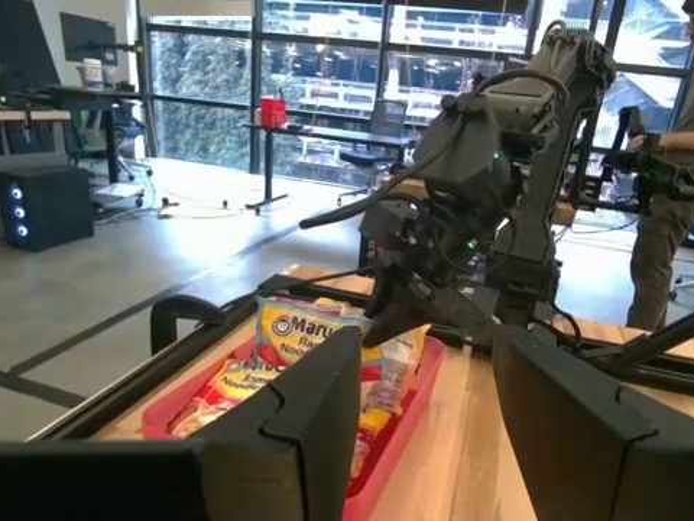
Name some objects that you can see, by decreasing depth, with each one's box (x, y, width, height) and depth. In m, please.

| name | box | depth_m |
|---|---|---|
| black office chair | [113, 100, 37, 78] | 4.602 |
| black office chair | [337, 98, 71, 108] | 4.531 |
| black desk | [243, 123, 171, 91] | 4.271 |
| red container | [260, 98, 26, 29] | 4.215 |
| black monitor | [61, 12, 56, 53] | 3.416 |
| black desk | [43, 85, 99, 99] | 3.395 |
| ramen noodle packet | [256, 298, 114, 68] | 0.421 |
| ramen noodle packet | [169, 359, 116, 80] | 0.391 |
| red container | [142, 337, 303, 184] | 0.366 |
| red plastic tray | [142, 337, 112, 103] | 0.362 |
| red plastic tray | [343, 337, 102, 184] | 0.318 |

